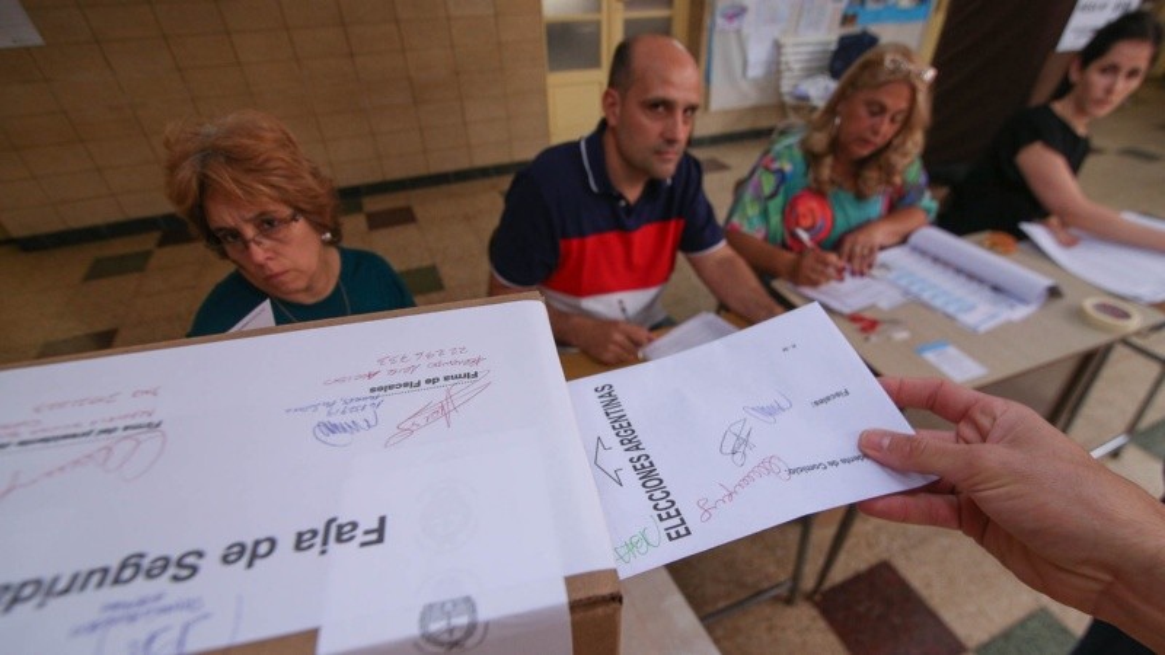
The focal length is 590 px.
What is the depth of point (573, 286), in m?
1.269
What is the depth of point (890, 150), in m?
1.330
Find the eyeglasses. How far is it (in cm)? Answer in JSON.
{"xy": [261, 236], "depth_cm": 91.6}
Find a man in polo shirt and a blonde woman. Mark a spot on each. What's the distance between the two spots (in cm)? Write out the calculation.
Man in polo shirt: at (621, 213), depth ≈ 119.8 cm
Blonde woman: at (842, 178), depth ≈ 138.2 cm
Gap in the image plane ≈ 53.9 cm
Depth gap = 138.2 - 119.8 = 18.4 cm
Total distance = √(gap in the image plane² + depth gap²) = √(53.9² + 18.4²) = 57.0 cm
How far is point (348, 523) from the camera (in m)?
0.462
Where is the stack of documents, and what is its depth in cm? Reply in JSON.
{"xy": [963, 280], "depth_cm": 121.8}
